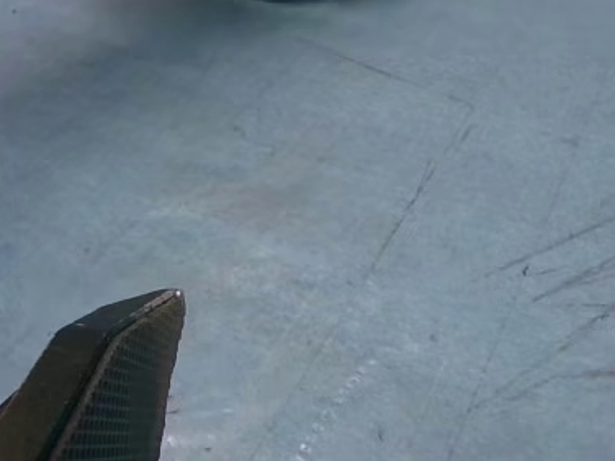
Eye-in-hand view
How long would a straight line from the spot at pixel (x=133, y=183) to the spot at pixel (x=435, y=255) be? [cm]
9.6 cm.

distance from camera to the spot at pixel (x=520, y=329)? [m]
0.155 m.

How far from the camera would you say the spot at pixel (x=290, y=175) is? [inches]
7.9 in.

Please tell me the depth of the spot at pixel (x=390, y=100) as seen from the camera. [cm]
22.6 cm.

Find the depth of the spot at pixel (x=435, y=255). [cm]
17.4 cm.

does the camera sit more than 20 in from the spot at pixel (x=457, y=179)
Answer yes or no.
No.

